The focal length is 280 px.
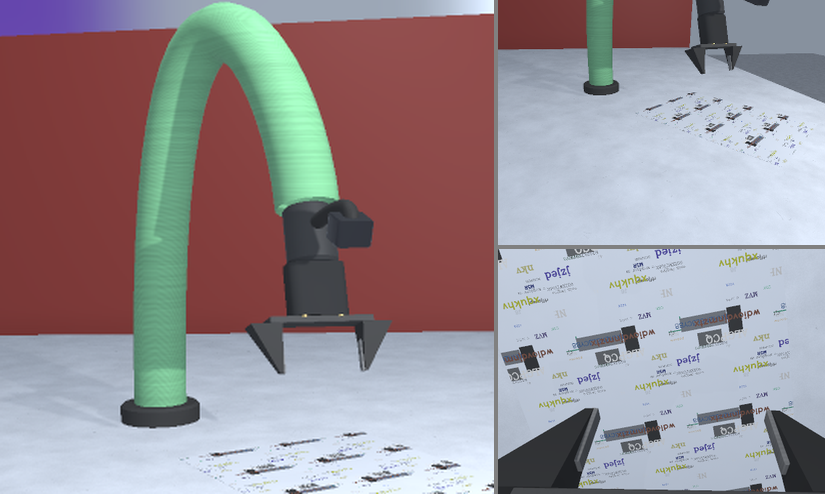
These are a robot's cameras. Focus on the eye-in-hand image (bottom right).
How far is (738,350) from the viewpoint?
20.9 centimetres

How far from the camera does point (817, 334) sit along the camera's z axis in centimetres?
20.3

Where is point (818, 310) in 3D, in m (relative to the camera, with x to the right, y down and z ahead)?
(0.113, -0.044, 0.198)

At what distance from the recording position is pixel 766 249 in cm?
18.8

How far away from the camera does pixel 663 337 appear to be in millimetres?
208

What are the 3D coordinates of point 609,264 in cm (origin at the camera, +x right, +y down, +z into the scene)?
(-3.5, -7.2, 19.6)

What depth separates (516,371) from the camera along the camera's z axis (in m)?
0.221

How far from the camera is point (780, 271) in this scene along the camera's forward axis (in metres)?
0.192

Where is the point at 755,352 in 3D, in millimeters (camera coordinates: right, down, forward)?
(70, -14, 209)

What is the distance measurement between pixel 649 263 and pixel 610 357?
2.83 inches

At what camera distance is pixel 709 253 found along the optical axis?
0.625 feet

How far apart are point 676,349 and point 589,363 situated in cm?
6.5

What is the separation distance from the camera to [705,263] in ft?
0.632

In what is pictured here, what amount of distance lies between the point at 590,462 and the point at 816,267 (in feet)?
0.748

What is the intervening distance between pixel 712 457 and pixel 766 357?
9.4 cm

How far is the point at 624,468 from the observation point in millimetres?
242

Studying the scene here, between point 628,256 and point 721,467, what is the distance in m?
0.181
